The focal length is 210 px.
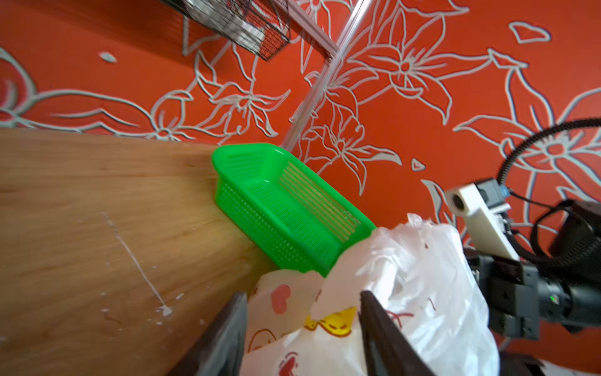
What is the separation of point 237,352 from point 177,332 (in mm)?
222

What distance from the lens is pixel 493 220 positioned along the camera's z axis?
249mm

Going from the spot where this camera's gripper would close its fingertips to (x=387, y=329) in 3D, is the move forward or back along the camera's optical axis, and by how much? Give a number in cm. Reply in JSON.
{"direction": "back", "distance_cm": 2.4}

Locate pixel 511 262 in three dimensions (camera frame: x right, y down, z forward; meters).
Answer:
(0.229, 0.084, 0.232)

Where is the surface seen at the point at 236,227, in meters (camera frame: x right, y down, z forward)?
(-0.133, 0.084, 0.413)

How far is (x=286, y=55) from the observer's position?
0.623 meters

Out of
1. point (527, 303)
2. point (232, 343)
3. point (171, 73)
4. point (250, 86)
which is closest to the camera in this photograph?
point (232, 343)

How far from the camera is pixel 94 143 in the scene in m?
0.379

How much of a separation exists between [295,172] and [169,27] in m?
0.385

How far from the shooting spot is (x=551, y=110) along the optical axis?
47.9 centimetres

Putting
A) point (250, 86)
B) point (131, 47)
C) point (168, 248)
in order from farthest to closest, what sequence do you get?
point (250, 86)
point (131, 47)
point (168, 248)

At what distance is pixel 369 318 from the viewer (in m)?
0.080

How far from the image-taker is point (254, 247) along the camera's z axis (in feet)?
1.312

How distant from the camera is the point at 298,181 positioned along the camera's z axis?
574mm

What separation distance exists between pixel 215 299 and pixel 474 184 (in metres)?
0.369

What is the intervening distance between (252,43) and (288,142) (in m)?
0.491

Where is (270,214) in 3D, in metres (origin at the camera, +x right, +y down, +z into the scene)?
(-0.055, 0.049, 0.342)

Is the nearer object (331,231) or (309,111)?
(331,231)

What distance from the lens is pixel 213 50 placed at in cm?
48.0

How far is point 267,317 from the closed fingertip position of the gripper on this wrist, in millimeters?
174

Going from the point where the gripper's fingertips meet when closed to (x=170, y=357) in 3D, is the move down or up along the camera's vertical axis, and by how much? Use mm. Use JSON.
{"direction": "down", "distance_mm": 124}

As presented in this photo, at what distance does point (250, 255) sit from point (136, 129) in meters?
0.371

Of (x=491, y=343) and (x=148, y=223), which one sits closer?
(x=491, y=343)

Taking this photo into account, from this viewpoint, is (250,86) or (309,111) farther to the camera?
(309,111)

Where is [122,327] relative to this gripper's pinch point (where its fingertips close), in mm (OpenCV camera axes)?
(-192, 94, 126)

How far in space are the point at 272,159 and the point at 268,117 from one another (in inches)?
8.80

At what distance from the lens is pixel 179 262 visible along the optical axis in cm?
30.4
